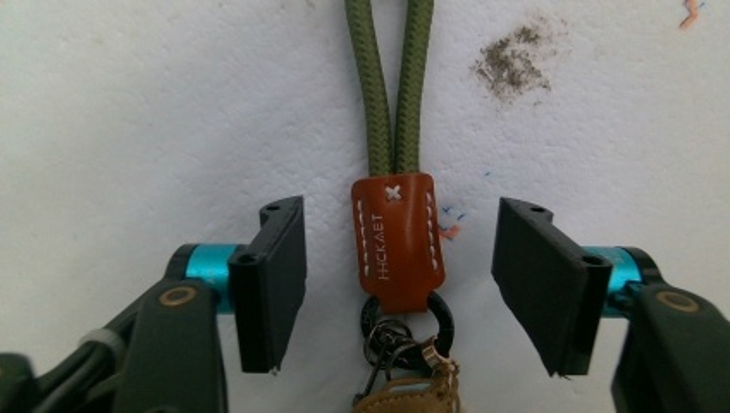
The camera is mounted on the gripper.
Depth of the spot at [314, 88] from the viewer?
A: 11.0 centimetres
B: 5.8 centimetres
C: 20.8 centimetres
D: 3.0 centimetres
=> A
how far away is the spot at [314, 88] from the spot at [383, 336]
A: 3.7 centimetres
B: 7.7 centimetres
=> B
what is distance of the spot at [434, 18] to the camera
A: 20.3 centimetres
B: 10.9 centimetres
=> B
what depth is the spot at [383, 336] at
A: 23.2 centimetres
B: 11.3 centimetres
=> B
